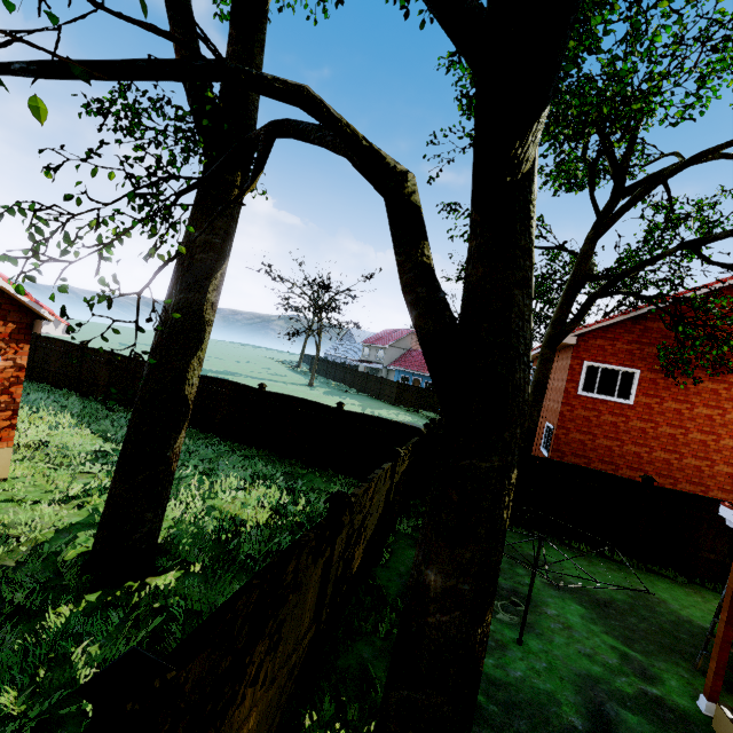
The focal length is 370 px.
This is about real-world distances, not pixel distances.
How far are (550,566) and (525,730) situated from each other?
5289 mm

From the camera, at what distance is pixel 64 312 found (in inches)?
191

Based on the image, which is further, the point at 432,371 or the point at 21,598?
the point at 21,598

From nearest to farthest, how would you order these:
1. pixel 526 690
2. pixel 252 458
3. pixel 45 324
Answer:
pixel 526 690 < pixel 45 324 < pixel 252 458

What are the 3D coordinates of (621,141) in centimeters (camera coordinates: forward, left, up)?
(1080, -751, 663)

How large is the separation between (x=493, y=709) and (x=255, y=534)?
16.5ft

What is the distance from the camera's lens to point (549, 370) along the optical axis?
13.5m

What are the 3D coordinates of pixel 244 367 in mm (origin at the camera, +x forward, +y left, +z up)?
(49438, 16453, -77)

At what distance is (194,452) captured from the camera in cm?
1246

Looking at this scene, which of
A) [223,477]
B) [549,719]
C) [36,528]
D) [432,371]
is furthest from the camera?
[223,477]

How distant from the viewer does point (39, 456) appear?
9.95 meters

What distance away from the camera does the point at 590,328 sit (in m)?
15.0

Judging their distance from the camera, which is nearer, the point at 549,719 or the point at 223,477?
the point at 549,719

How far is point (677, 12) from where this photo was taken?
26.1ft

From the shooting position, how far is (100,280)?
3807 mm

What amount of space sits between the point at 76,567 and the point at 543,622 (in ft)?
27.3

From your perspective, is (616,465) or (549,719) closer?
(549,719)

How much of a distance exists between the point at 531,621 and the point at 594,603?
2154 millimetres

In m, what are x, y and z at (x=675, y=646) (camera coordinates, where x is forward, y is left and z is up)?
(7.09, -5.97, -5.41)

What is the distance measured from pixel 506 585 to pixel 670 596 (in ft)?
14.9

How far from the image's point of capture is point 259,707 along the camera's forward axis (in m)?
3.51

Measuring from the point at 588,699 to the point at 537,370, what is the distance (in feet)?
32.6

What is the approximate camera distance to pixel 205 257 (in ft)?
19.9
